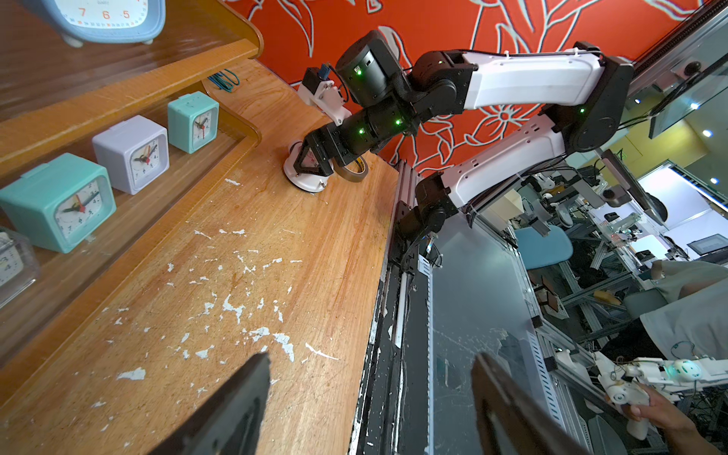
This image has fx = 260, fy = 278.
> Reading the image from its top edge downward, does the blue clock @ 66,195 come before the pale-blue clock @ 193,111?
no
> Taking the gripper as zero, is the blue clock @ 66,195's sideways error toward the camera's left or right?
left
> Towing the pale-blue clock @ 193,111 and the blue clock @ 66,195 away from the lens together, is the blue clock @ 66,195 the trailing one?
yes
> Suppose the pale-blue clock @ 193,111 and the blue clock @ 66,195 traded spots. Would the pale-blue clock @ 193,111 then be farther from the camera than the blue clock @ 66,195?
no
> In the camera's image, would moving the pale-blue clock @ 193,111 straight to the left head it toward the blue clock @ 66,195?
yes
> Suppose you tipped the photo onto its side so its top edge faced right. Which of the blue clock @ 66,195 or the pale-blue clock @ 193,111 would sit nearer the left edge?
the blue clock
